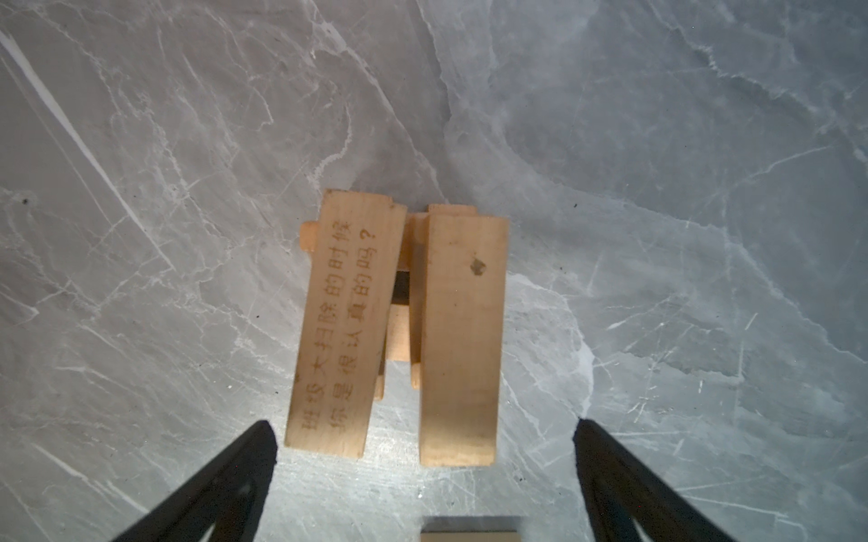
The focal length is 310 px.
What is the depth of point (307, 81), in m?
0.15
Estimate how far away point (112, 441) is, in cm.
16.2
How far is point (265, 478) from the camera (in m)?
0.09
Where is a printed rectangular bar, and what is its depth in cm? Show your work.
Pixel: (360, 234)
Edge pixels: (323, 452), (366, 194)
Size in the image = sqrt((366 - 323)^2 + (452 - 194)^2) = 262 px
True size: about 7.5 cm
Depth = focal length * true size / size in the image = 310 * 7.5 / 262 = 8.9 cm
